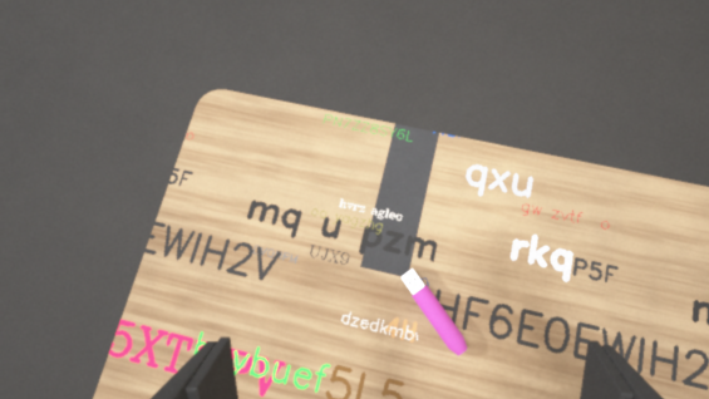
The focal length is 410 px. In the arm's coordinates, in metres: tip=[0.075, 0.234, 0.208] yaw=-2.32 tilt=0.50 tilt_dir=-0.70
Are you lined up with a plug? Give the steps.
Plug: at (436, 313)
Spot straight below the gripper: (415, 308)
Offset right in the picture ≈ 0.011 m
Offset up in the picture ≈ -0.002 m
Picture right, in the arm's axes = (cos(yaw), sin(yaw)) = (cos(-2.32), sin(-2.32)) = (-0.681, -0.732)
Picture up, in the arm's axes = (-sin(yaw), cos(yaw)) = (0.732, -0.681)
Move = offset right * picture right + offset up * picture up = 0.011 * (-0.681, -0.732) + (-0.002) * (0.732, -0.681) = (-0.009, -0.007) m
Goal = tip + move = (0.075, 0.234) + (-0.009, -0.007) = (0.066, 0.227) m
Length of the move = sqrt((-0.009)^2 + (-0.007)^2) = 0.011 m
Lined up (within 0.02 m)? 0.011 < 0.02, so yes
